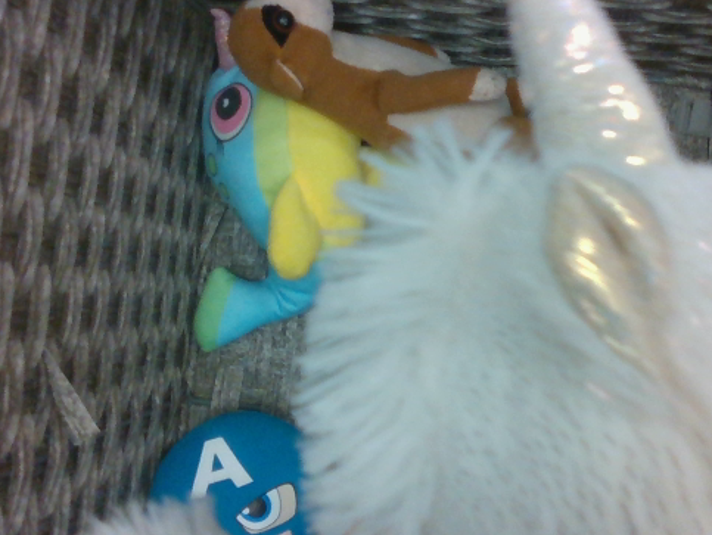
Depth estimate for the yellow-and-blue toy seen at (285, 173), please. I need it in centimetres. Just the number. 39.7
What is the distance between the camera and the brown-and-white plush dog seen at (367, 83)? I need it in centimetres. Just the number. 38.3
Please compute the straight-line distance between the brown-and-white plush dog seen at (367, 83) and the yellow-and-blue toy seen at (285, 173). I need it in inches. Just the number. 2.1
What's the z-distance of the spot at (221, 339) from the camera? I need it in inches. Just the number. 17.0
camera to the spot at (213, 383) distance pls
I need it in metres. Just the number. 0.446
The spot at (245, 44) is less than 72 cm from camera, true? Yes.
